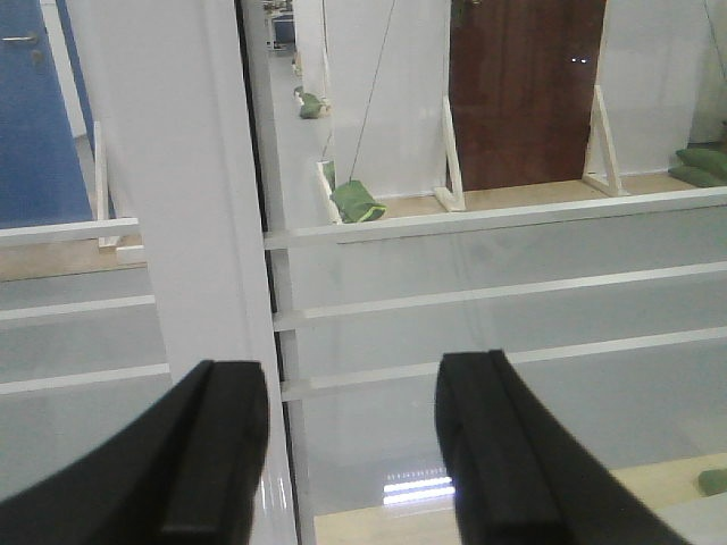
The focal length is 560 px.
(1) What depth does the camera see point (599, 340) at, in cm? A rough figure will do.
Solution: Looks like 44 centimeters.
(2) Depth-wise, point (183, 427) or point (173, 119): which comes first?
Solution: Point (183, 427) is in front.
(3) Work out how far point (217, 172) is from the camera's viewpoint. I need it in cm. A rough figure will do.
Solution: 35 centimeters, roughly.
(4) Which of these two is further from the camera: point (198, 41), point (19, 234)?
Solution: It's point (19, 234).
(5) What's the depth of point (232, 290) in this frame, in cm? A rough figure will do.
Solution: 36 centimeters or so.
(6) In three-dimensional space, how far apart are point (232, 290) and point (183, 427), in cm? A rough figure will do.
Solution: About 28 centimeters.
